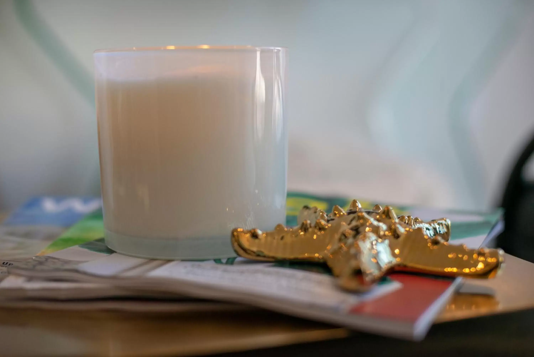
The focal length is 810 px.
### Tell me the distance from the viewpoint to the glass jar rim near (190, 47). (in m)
About 0.353 m.

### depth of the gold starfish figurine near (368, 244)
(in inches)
About 12.5 in.

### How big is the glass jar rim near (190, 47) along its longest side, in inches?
About 3.4 in.

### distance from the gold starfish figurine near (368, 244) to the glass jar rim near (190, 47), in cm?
About 11.6 cm.

